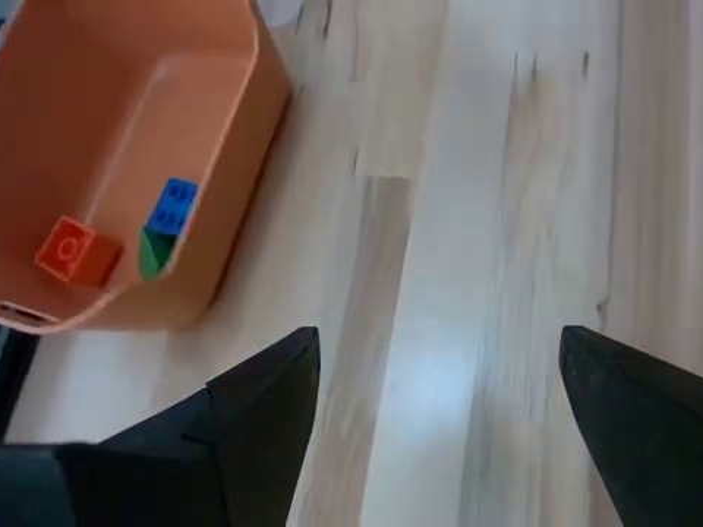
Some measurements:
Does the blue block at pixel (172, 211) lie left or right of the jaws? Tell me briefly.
Easy: left.
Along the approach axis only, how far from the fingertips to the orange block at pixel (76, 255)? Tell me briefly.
I'd say 16.4 centimetres.
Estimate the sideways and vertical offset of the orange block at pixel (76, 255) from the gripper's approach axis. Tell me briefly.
Shift 19.8 centimetres to the left and 3.2 centimetres down.
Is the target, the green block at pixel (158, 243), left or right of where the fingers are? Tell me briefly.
Left!
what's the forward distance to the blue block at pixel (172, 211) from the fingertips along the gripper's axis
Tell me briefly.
It's 16.4 centimetres.
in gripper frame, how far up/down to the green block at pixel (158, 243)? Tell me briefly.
You'd move 2.1 centimetres down.
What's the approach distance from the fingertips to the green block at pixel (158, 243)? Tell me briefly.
The green block at pixel (158, 243) is 15.1 centimetres ahead.
